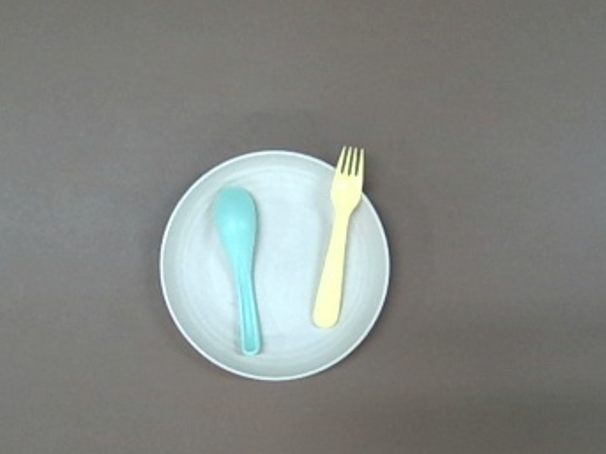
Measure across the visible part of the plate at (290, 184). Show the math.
Physical size ≈ 20.0 cm
Opposite edges: (187, 193), (361, 341)
Size in the image = sqrt((361 - 187)^2 + (341 - 193)^2) = 228 px
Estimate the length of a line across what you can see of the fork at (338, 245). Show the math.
Physical size ≈ 15.7 cm
Opposite edges: (326, 328), (352, 150)
Size in the image = sqrt((352 - 326)^2 + (328 - 150)^2) = 180 px
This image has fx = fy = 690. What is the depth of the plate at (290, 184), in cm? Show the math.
Depth = focal length * physical size / size in the image = 690 * 20.0 / 228 = 60.5 cm
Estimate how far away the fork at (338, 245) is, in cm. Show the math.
Depth = focal length * physical size / size in the image = 690 * 15.7 / 180 = 60.2 cm
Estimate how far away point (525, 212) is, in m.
0.611
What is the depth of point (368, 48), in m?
0.600
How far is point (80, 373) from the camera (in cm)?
62.1
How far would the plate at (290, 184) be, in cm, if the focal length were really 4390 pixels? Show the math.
Depth = focal length * physical size / size in the image = 4390 * 20.0 / 228 = 385.1 cm
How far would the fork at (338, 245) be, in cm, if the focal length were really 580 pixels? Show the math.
Depth = focal length * physical size / size in the image = 580 * 15.7 / 180 = 50.6 cm
